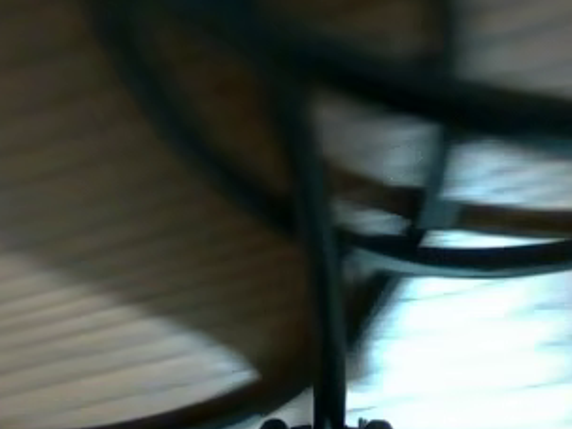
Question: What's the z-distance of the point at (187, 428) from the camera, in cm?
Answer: The camera is 11.0cm from the point at (187, 428).

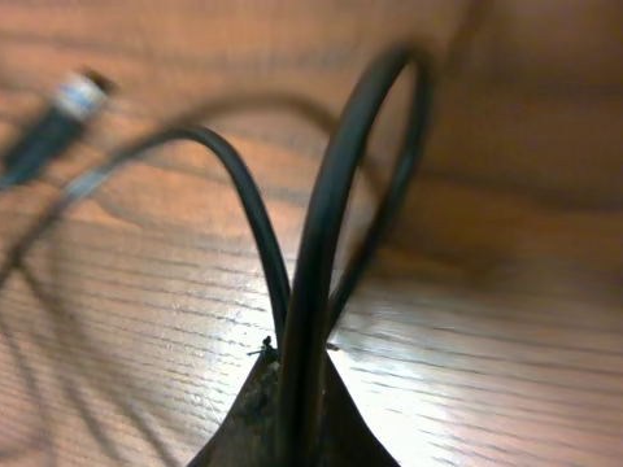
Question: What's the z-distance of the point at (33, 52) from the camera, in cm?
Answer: The camera is 13.9cm from the point at (33, 52).

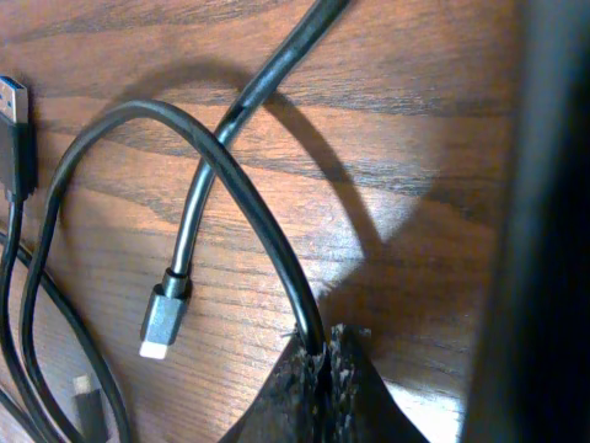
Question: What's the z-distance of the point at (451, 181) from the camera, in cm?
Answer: The camera is 7.1cm from the point at (451, 181).

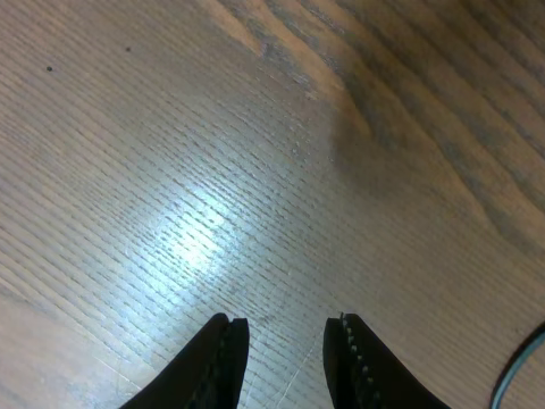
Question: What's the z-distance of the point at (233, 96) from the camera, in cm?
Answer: The camera is 17.0cm from the point at (233, 96).

